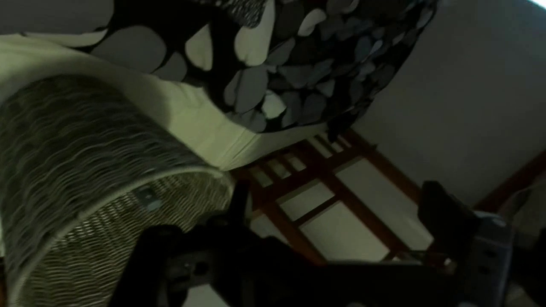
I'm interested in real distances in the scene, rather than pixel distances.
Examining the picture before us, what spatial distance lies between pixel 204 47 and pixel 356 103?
76.7 cm

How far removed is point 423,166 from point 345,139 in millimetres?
377

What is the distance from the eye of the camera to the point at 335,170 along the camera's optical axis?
1379 mm

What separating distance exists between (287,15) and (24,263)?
59.8 centimetres

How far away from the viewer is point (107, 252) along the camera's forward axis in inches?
19.99

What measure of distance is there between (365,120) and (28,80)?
1.389m

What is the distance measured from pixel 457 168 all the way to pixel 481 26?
57.4cm

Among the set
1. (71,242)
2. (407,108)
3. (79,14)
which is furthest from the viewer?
(407,108)

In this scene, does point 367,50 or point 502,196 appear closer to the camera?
point 367,50

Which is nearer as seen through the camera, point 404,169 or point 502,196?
point 502,196

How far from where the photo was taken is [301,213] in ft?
3.825

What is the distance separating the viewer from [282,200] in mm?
1120

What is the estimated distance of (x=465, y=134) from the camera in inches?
51.94

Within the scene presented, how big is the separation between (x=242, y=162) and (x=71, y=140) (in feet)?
2.242

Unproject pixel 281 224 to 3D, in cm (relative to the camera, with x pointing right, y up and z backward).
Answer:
(1.9, -24.0, -108.4)

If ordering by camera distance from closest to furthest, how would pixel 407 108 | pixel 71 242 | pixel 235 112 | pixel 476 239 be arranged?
pixel 476 239 < pixel 71 242 < pixel 235 112 < pixel 407 108

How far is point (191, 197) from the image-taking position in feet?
1.722

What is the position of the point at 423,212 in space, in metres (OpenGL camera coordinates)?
(0.073, -0.029, -0.155)

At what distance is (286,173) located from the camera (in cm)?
119.4

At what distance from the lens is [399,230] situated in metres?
1.409

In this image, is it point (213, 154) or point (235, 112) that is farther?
point (213, 154)

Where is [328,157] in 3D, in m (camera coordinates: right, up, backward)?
(0.237, -0.010, -1.398)

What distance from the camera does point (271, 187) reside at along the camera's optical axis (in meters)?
1.105
